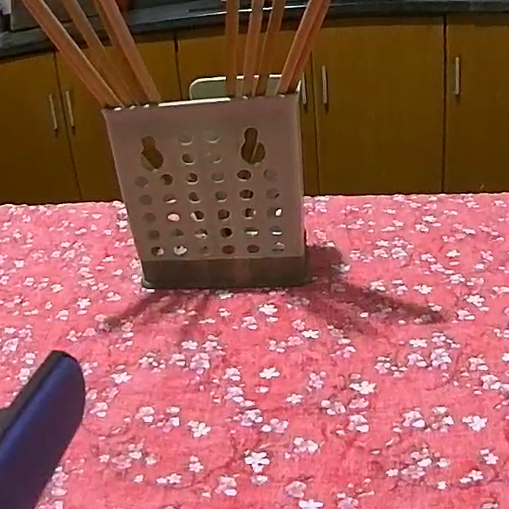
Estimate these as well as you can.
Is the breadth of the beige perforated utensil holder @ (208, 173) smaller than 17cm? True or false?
True

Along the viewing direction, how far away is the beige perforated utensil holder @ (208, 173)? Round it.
0.36m

